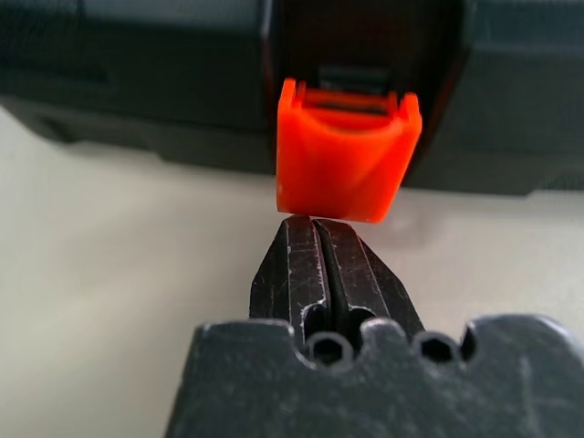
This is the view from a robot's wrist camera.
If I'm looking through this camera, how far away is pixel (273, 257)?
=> about 0.076 m
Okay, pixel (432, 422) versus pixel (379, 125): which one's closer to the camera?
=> pixel (432, 422)
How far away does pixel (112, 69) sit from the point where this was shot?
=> about 0.084 m
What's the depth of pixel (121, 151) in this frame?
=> about 0.129 m
